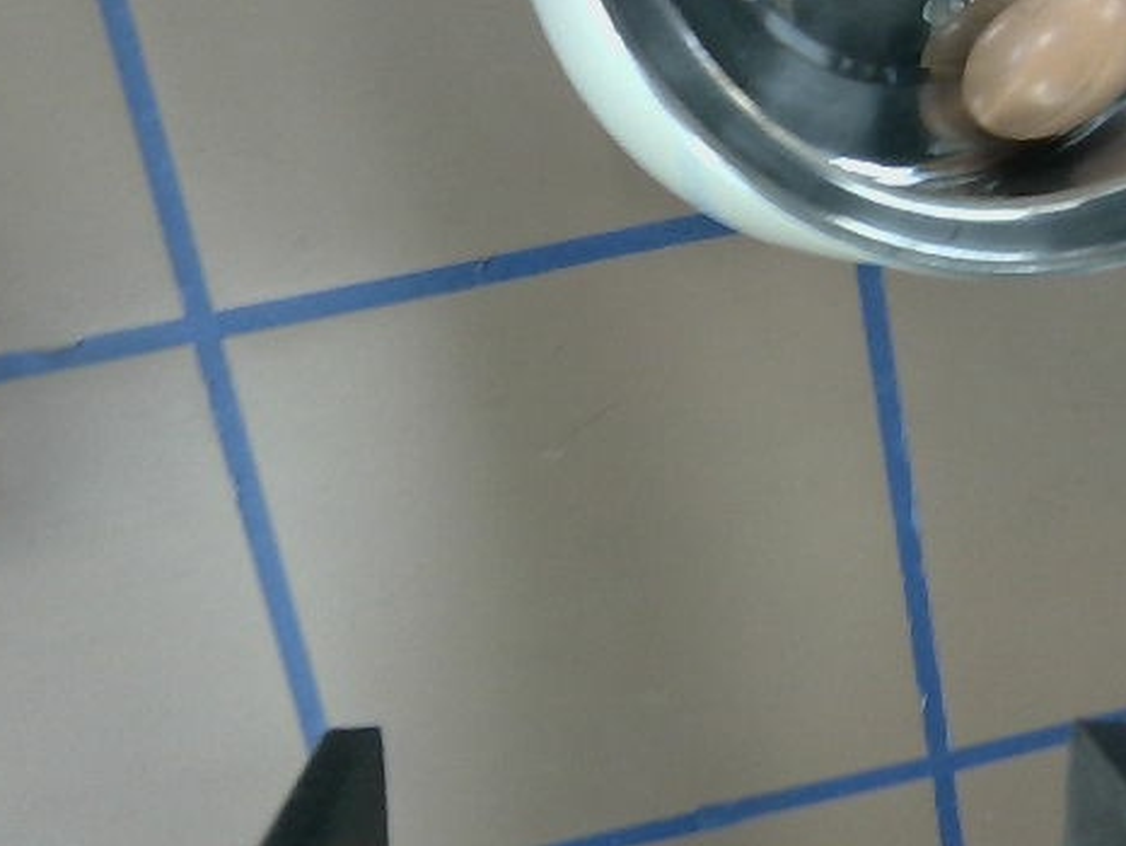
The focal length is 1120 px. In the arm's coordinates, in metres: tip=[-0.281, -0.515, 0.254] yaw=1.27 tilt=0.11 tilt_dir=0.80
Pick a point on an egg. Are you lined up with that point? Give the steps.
Egg: pixel (1069, 44)
Spot straight below the gripper: (597, 399)
Offset right in the picture ≈ 0.134 m
Offset up in the picture ≈ 0.118 m
Picture right, in the arm's axes = (cos(yaw), sin(yaw)) = (cos(1.27), sin(1.27)) = (0.296, 0.955)
Picture up, in the arm's axes = (-sin(yaw), cos(yaw)) = (-0.955, 0.296)
Move = offset right · picture right + offset up · picture up = 0.134 · (0.296, 0.955) + 0.118 · (-0.955, 0.296) = (-0.073, 0.163) m
Target = tip + move = (-0.281, -0.515) + (-0.073, 0.163) = (-0.354, -0.352) m
Length of the move = √((-0.073)² + 0.163²) = 0.179 m
Lined up (within 0.02 m)? 0.179 ≥ 0.02, so no
